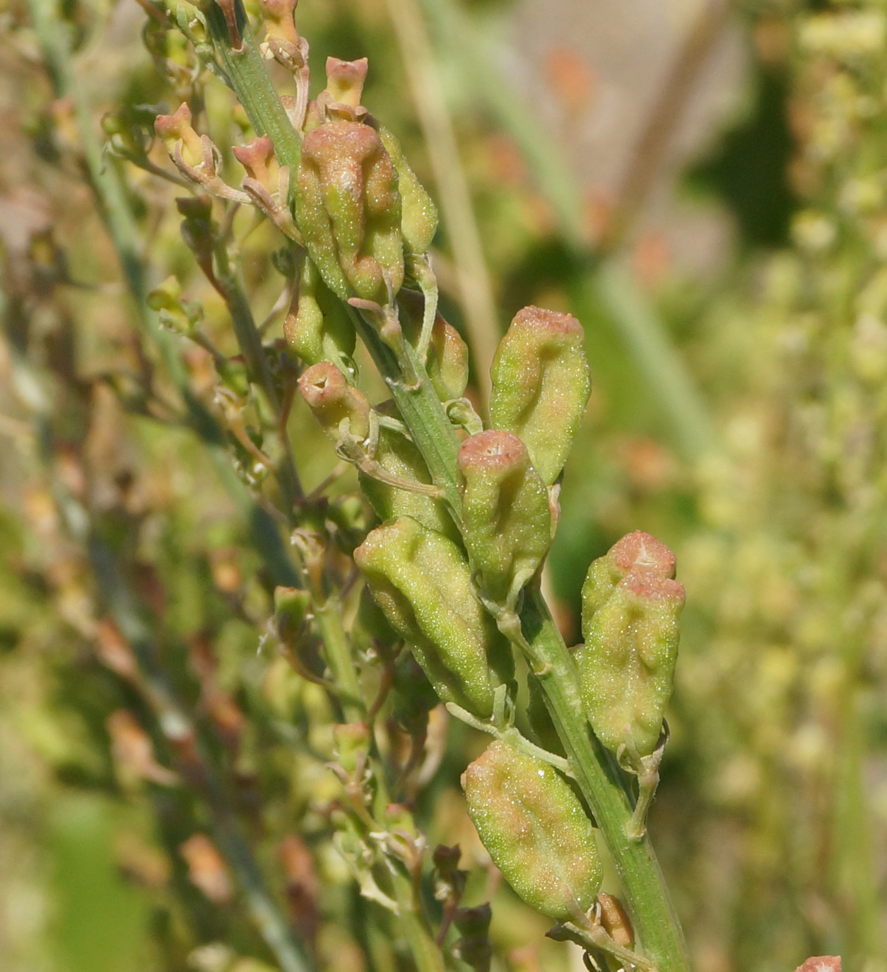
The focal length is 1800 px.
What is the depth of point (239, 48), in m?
0.095
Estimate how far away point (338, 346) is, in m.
0.101
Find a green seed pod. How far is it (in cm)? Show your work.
Position in the image: (630, 642)
Endpoints: (616, 751), (637, 533)
Apparent size = √((637 − 616)² + (751 − 533)²) = 219 px
Physical size ≈ 1.2 cm
Depth = focal length × physical size / apparent size = 1800 × 1.2 / 219 = 9.9 cm
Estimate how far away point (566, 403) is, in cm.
10.0
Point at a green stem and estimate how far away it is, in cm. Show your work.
Position in the image: (533, 617)
Endpoints: (214, 5), (683, 971)
Apparent size = √((683 − 214)² + (971 − 5)²) = 1074 px
Physical size ≈ 6.0 cm
Depth = focal length × physical size / apparent size = 1800 × 6.0 / 1074 = 10.1 cm
